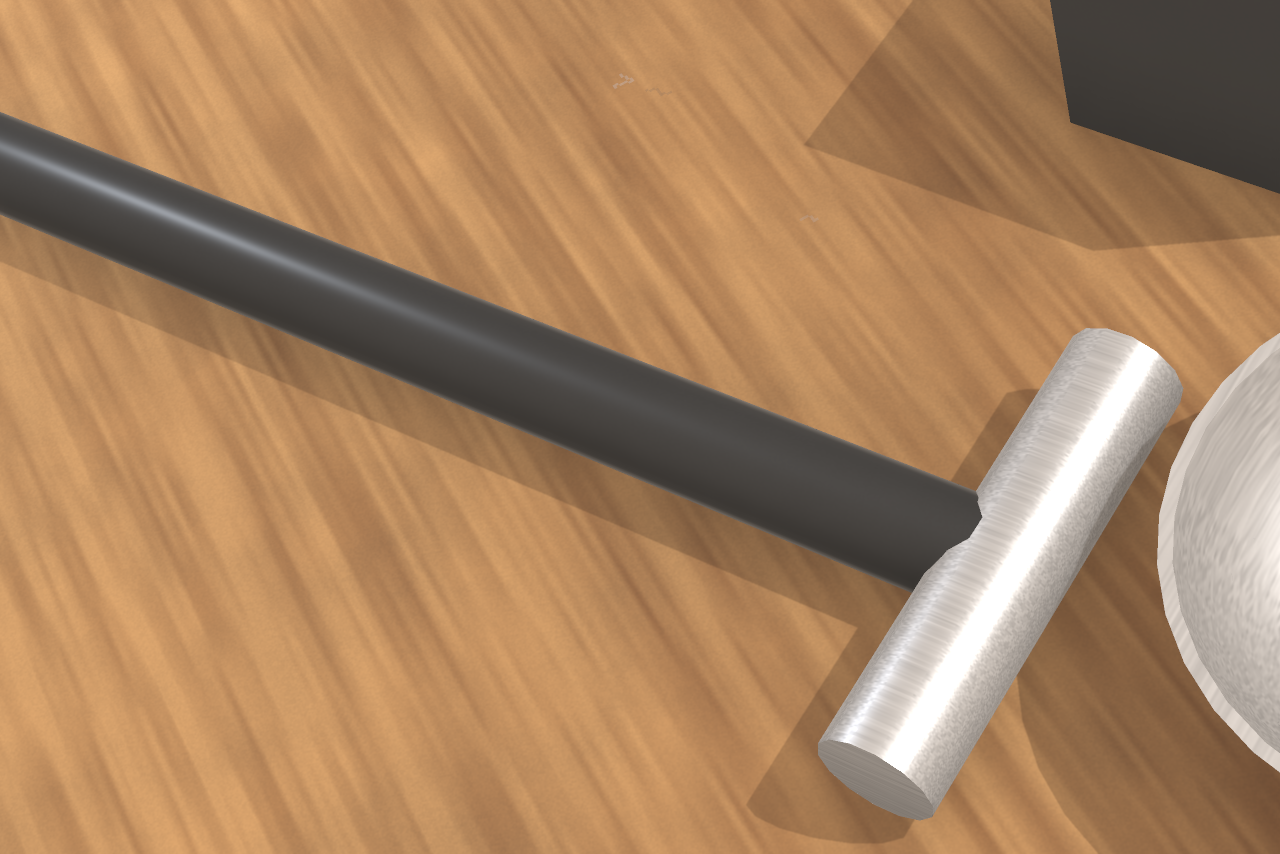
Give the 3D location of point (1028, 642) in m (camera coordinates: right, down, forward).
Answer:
(0.079, 0.044, 0.543)

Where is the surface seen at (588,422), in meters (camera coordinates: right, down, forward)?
(-0.011, -0.001, 0.593)

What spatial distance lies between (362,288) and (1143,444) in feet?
0.61

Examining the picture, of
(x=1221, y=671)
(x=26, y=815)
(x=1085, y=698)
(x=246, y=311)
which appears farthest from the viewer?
(x=246, y=311)

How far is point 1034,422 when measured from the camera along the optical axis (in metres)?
0.56

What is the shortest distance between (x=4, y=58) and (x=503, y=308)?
20.4cm

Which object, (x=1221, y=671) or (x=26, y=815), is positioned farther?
(x=26, y=815)

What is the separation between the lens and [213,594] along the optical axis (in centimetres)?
61.8

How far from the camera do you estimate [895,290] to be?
2.036 feet

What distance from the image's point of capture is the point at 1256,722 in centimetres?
50.8

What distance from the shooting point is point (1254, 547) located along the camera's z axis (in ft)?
1.78

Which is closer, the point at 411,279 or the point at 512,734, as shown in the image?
the point at 512,734

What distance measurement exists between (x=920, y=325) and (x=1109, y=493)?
7.6 cm

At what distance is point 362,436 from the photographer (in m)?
0.63

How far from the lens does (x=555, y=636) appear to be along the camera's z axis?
0.59 m

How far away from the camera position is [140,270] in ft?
2.19

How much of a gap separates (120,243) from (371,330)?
8.1 centimetres
